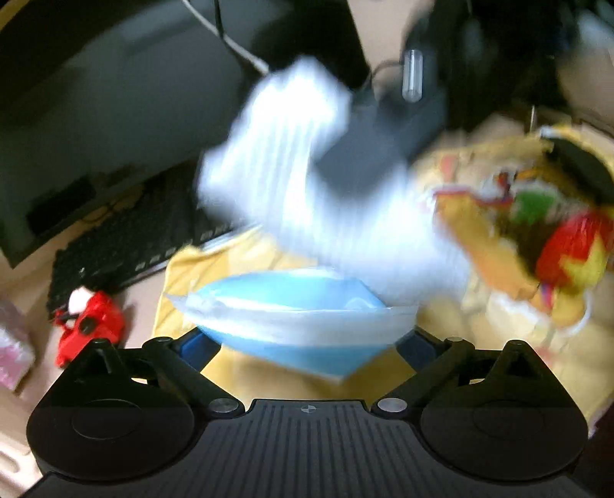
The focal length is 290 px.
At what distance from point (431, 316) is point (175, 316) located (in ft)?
0.71

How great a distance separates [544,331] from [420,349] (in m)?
0.12

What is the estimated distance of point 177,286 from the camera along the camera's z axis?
27.5cm

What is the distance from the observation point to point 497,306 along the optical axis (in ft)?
0.55

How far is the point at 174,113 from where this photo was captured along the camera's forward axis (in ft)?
0.98

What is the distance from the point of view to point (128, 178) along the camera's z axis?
0.33 metres

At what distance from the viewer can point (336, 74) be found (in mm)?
305

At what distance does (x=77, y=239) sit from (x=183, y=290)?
249mm

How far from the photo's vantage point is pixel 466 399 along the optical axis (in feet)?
0.18

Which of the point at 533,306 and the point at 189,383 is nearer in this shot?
the point at 189,383

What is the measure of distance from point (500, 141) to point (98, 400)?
0.51 meters

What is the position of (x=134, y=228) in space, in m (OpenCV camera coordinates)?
(-0.224, -0.032, 0.326)

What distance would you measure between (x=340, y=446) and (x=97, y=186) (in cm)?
42.8

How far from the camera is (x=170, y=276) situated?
0.953 feet

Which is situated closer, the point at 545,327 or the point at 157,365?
the point at 157,365

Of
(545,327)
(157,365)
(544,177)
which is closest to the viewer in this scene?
(157,365)

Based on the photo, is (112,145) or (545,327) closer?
(545,327)

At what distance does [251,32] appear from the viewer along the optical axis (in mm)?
262

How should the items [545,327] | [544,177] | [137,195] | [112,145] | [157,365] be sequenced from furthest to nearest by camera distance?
[137,195] > [112,145] > [544,177] > [545,327] > [157,365]

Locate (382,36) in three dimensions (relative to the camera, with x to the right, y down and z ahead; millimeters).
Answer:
(138, -394, 400)

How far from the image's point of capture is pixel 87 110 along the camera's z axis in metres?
0.26

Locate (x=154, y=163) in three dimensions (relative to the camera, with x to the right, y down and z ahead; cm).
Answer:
(-20.1, -11.7, 32.8)

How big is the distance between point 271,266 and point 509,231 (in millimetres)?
226
